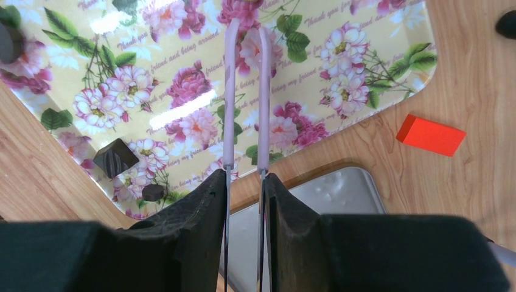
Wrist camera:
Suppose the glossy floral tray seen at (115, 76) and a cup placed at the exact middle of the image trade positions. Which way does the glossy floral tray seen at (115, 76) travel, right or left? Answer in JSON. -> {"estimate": "right"}
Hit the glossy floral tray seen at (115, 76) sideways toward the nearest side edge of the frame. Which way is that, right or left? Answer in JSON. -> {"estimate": "left"}
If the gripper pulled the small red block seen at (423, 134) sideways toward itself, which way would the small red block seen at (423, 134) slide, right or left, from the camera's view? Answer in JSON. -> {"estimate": "left"}
